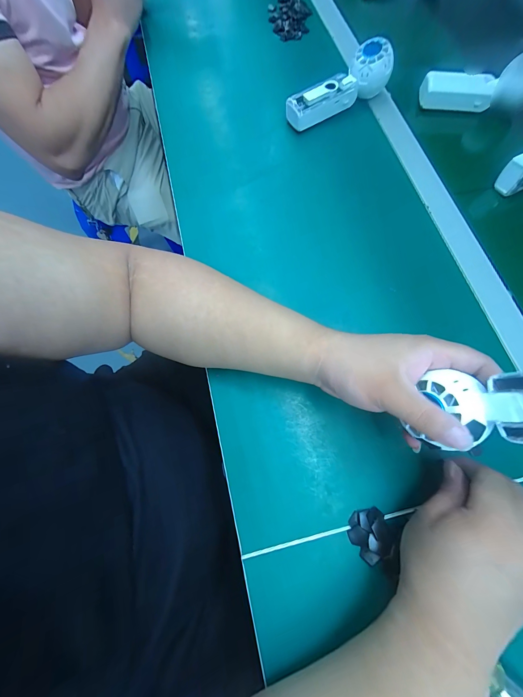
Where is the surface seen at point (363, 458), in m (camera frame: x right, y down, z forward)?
(0.109, 0.117, 0.272)

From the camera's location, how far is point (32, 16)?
417 millimetres

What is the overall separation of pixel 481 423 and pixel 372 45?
533 millimetres

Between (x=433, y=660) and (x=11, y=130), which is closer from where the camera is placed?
(x=433, y=660)

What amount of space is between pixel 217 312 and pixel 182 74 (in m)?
0.591

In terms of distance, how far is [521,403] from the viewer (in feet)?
0.547

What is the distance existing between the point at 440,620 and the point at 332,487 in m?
0.113

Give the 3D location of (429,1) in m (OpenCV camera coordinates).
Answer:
(0.343, -0.707, 0.522)

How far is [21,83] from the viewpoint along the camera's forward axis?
1.309ft

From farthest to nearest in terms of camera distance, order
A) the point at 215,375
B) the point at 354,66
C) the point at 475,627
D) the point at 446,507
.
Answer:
the point at 354,66, the point at 215,375, the point at 446,507, the point at 475,627

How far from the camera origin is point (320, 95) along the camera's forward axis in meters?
0.392

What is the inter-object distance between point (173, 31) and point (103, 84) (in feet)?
0.646

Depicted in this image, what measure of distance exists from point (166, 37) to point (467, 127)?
24.18 inches

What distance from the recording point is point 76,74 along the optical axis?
0.461 m

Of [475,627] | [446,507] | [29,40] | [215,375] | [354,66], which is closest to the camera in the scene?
[475,627]

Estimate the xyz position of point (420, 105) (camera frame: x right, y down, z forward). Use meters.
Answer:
(0.258, -0.393, 0.415)

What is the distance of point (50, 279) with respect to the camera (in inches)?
7.31

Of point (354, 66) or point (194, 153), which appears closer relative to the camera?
point (354, 66)

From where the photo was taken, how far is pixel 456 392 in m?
0.187

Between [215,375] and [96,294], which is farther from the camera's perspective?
[215,375]

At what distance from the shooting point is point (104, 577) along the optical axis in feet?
0.676

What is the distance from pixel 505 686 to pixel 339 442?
0.211m

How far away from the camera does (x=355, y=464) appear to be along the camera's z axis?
272 mm
